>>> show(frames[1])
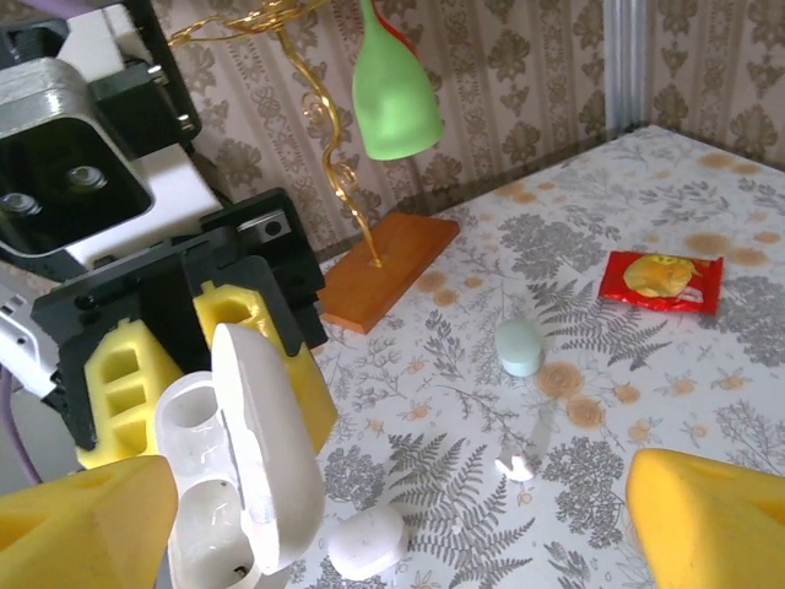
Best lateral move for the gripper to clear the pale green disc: left.
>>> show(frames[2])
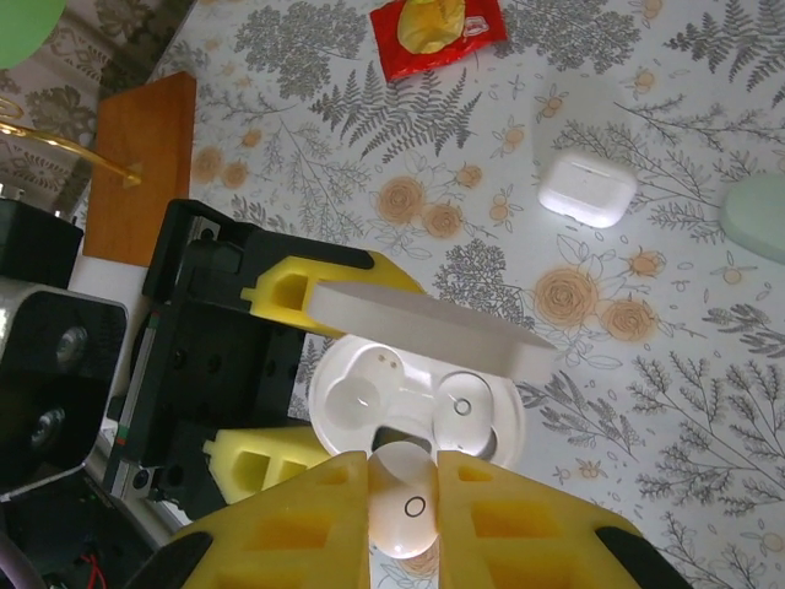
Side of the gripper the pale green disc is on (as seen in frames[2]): right
